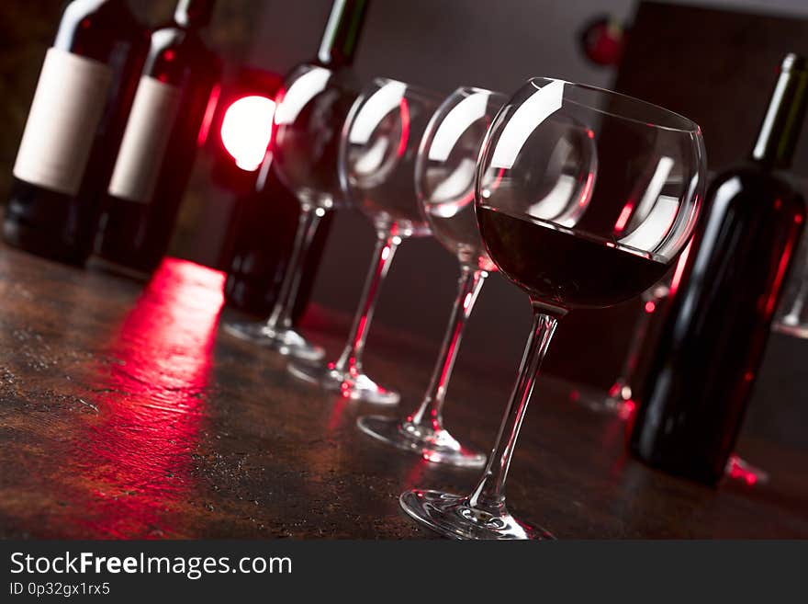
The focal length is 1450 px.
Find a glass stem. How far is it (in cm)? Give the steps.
Pixel: (514, 416)
Edge pixels: (485, 510), (544, 310)
Apparent size = √((544 − 485)² + (510 − 310)²) = 209 px
True size ≈ 9.5 cm
Distance from the camera = focal length × true size ÷ apparent size = 1450 × 9.5 ÷ 209 = 65.9 cm
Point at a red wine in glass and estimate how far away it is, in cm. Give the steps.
Pixel: (566, 262)
Edge pixels: (483, 236), (650, 286)
Apparent size = √((650 − 483)² + (286 − 236)²) = 174 px
True size ≈ 7.7 cm
Distance from the camera = focal length × true size ÷ apparent size = 1450 × 7.7 ÷ 174 = 64.2 cm
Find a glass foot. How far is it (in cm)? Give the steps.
Pixel: (463, 517)
Edge pixels: (398, 500), (553, 537)
Apparent size = √((553 − 398)² + (537 − 500)²) = 159 px
True size ≈ 7.2 cm
Distance from the camera = focal length × true size ÷ apparent size = 1450 × 7.2 ÷ 159 = 65.7 cm
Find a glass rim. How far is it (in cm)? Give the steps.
Pixel: (661, 109)
Edge pixels: (531, 78), (700, 130)
Apparent size = √((700 − 531)² + (130 − 78)²) = 177 px
True size ≈ 7.8 cm
Distance from the camera = focal length × true size ÷ apparent size = 1450 × 7.8 ÷ 177 = 63.9 cm
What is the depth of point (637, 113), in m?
0.632
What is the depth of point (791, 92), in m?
0.911
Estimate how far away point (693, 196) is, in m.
0.636
